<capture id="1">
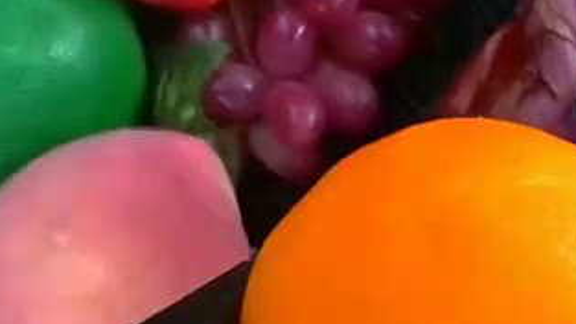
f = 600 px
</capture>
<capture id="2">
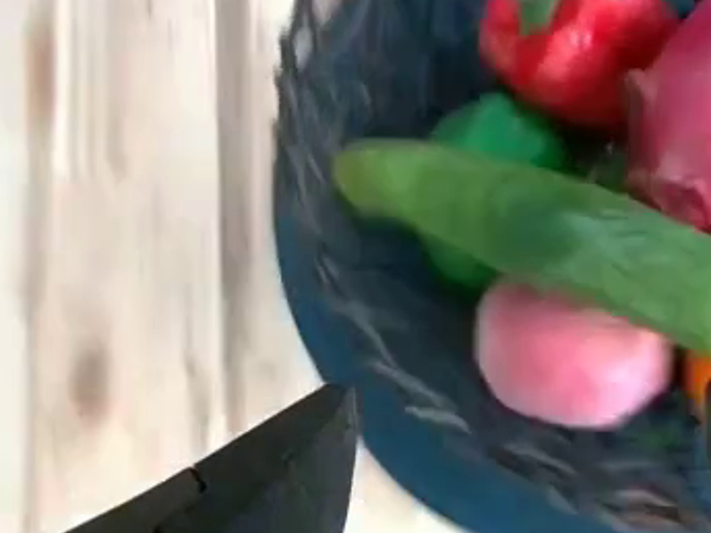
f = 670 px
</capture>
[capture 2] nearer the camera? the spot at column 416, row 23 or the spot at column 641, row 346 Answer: Between the spot at column 416, row 23 and the spot at column 641, row 346, the one more in the foreground is the spot at column 641, row 346.
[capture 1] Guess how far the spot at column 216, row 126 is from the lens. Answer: The camera is separated from the spot at column 216, row 126 by 186 millimeters.
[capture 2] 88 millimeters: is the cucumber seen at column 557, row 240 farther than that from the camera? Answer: Yes
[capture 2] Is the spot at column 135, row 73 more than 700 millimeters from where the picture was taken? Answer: No
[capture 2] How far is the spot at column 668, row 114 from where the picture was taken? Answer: Looking through the camera, the spot at column 668, row 114 is about 201 millimeters away.
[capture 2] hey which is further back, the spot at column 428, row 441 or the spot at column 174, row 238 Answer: Of the spot at column 428, row 441 and the spot at column 174, row 238, the more distant from the viewpoint is the spot at column 174, row 238.
